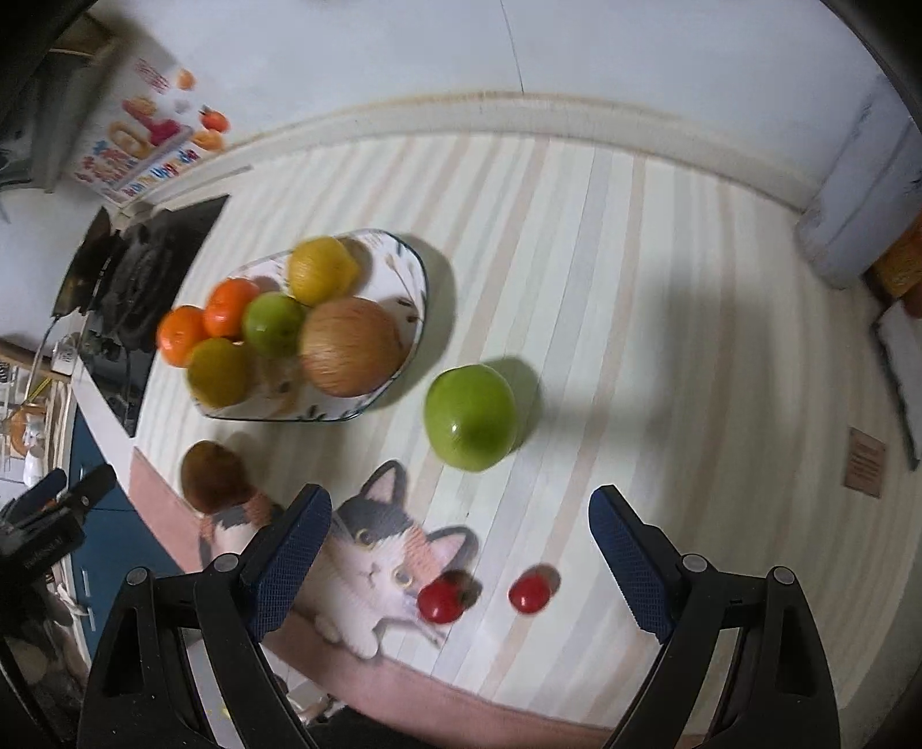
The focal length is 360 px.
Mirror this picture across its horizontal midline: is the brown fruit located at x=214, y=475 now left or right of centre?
Left
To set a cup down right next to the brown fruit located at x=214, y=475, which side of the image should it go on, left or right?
Left
